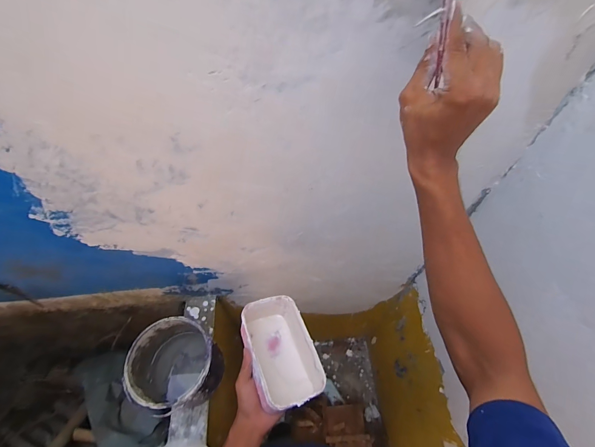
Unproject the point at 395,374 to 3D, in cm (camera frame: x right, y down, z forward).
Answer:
(39.6, 61.4, 120.1)

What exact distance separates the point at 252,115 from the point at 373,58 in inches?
6.71

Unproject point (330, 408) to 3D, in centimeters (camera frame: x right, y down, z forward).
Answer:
(15.4, 86.5, 138.2)

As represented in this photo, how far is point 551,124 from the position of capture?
451 mm

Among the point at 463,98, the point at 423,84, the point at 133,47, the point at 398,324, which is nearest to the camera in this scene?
the point at 463,98

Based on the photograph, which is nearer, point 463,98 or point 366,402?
point 463,98

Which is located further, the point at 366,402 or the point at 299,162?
the point at 366,402

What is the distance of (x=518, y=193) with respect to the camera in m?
0.518

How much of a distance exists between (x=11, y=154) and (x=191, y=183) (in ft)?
0.802

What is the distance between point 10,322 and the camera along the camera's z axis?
1136mm

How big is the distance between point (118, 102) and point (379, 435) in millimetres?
1560

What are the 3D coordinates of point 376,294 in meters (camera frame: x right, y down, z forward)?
(0.277, 0.248, 1.041)

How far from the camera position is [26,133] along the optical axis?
0.405m

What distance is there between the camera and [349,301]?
1072mm

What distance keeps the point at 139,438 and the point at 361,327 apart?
1.039 meters

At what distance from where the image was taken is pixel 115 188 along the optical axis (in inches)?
19.96

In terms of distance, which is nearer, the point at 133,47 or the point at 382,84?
the point at 133,47

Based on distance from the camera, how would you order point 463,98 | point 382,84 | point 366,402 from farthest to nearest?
point 366,402 → point 382,84 → point 463,98

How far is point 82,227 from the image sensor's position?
0.578m

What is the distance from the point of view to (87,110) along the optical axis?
39.9 centimetres

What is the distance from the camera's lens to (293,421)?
1.369m

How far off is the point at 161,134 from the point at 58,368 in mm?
1353

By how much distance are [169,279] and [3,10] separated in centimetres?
64.9
